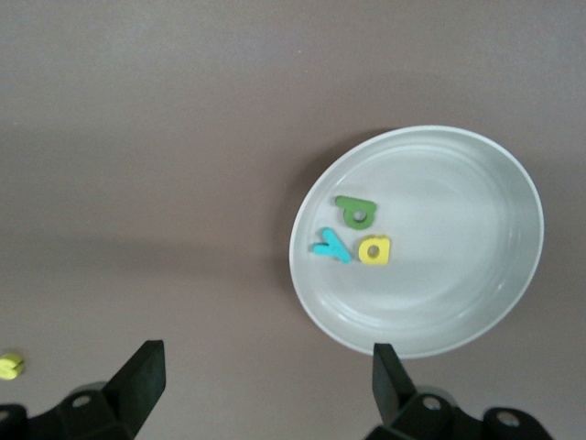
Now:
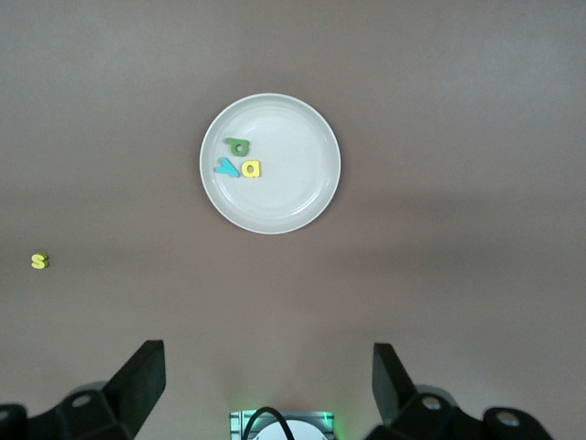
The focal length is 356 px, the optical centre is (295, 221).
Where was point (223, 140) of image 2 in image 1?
[331, 200]
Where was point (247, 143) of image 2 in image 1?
[373, 207]
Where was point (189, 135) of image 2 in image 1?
[271, 186]
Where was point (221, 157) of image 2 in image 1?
[323, 227]
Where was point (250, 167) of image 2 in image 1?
[373, 248]
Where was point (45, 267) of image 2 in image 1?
[16, 376]
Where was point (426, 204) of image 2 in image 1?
out of view
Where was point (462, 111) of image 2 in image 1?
out of view
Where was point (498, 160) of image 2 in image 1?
out of view
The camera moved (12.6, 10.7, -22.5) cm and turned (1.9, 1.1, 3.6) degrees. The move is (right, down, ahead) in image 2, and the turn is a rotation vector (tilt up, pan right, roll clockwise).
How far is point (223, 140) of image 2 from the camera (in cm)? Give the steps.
Same point in image 1: (331, 200)
Lens distortion: small
With the camera's turn undone = (331, 200) rotated by (-1.9, -1.1, -3.6) degrees = (323, 210)
Disparity in x = 323 - 223 = 100 px
Pixels from centre = 323 - 295 = 28 px
Depth = (focal length * move right - pixels from centre * move ahead) / disparity = (356 * 12.6 - 28 * (-22.5)) / 100 = (4485.6 - (-630)) / 100 = 5115.6 / 100 = 51.2 cm
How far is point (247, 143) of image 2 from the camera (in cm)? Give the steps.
Same point in image 1: (373, 207)
Lens distortion: small
With the camera's turn undone = (373, 207) rotated by (-1.9, -1.1, -3.6) degrees = (365, 214)
Disparity in x = 365 - 247 = 118 px
Pixels from centre = 365 - 295 = 70 px
Depth = (focal length * move right - pixels from centre * move ahead) / disparity = (356 * 12.6 - 70 * (-22.5)) / 118 = (4485.6 - (-1575)) / 118 = 6060.6 / 118 = 51.4 cm
